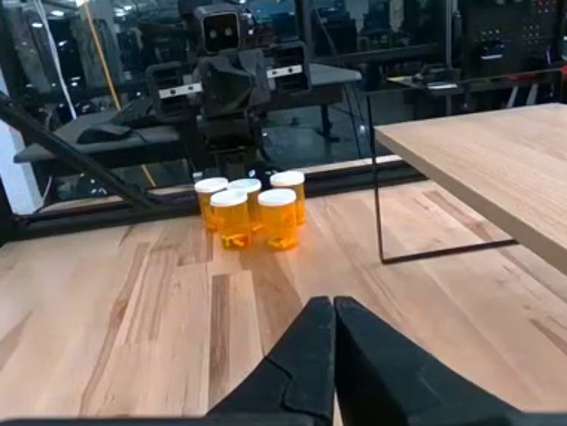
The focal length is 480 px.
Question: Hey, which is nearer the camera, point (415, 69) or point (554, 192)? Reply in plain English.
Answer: Point (554, 192) is nearer.

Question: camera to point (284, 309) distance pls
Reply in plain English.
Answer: It's roughly 45.5 centimetres from the lens.

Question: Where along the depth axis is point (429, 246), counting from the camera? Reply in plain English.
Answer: It's 54.5 centimetres away.

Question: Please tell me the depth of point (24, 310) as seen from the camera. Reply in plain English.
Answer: I'd estimate 51.1 centimetres.

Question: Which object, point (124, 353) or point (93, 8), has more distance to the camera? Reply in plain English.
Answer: Point (93, 8) is deeper.

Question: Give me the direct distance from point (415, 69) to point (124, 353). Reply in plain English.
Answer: approx 366.8 centimetres

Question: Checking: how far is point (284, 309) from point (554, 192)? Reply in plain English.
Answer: Roughly 26.4 centimetres in a straight line.

